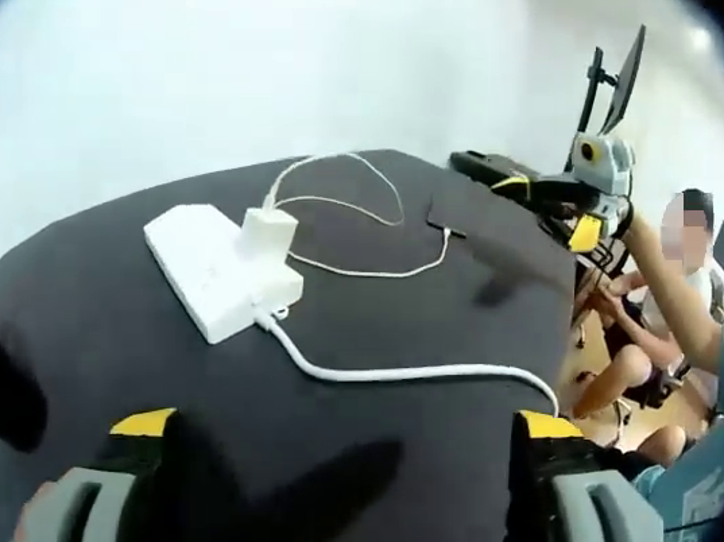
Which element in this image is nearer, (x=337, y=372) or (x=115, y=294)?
(x=337, y=372)

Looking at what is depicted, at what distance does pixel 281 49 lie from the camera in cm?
46.2

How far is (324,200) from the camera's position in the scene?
18.55 inches

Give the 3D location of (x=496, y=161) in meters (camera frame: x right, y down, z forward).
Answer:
(0.823, -0.675, 1.506)

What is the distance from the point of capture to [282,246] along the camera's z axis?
25.0cm

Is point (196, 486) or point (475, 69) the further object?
point (475, 69)

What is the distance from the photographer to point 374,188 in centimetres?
57.2

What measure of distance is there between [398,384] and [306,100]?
2.151 ft

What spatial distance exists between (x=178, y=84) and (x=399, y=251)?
0.502 m

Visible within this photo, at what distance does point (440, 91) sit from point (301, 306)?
1076 millimetres

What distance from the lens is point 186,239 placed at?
0.258 meters

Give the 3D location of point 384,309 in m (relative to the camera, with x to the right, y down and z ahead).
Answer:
(0.023, 0.038, 0.282)

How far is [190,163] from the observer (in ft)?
1.568

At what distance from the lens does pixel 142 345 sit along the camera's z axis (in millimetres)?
181

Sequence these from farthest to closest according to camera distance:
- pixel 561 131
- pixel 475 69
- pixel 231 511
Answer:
pixel 561 131 → pixel 475 69 → pixel 231 511

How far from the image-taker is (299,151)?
2.223 ft

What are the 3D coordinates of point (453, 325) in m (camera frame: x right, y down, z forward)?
(0.096, 0.056, 0.283)

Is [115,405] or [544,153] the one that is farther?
[544,153]

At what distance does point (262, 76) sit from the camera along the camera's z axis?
478 mm

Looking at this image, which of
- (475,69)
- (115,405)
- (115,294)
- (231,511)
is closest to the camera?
(231,511)

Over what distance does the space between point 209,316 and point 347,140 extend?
71.8 centimetres

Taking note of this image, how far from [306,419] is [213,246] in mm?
188

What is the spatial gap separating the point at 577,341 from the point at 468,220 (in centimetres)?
166.5
